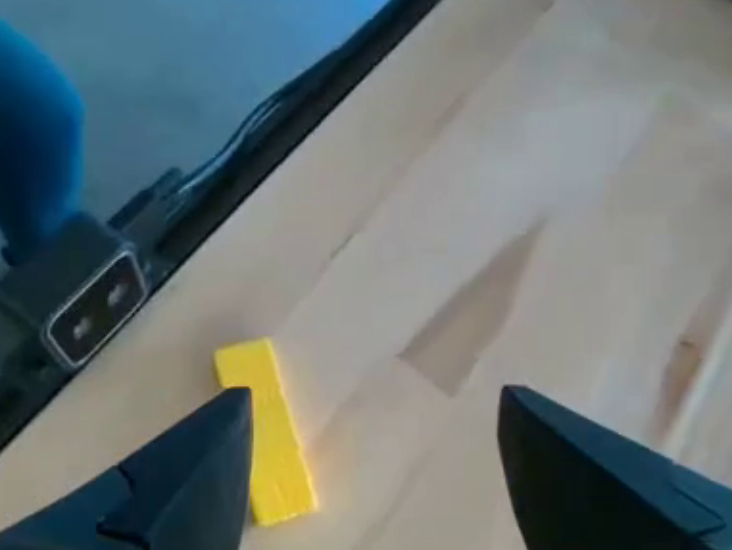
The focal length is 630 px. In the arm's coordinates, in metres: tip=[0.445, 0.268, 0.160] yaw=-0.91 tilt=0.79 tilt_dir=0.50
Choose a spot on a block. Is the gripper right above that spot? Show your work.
Block: pixel (268, 435)
Spot straight below the gripper: (294, 506)
Error right in the image: about -0.011 m
Error up in the image: about 0.026 m
Image right, in the arm's axes = (cos(yaw), sin(yaw)) = (cos(-0.91), sin(-0.91)) = (0.614, -0.790)
Image up, in the arm's axes = (-sin(yaw), cos(yaw)) = (0.790, 0.614)
Move = error right * image right + error up * image up = -0.011 * (0.614, -0.790) + 0.026 * (0.790, 0.614) = (0.014, 0.025) m
Target = tip + move = (0.445, 0.268) + (0.014, 0.025) = (0.459, 0.293) m
Length of the move = sqrt(0.014^2 + 0.025^2) = 0.029 m
Lined up (within 0.02 m)? 0.029 >= 0.02, so no
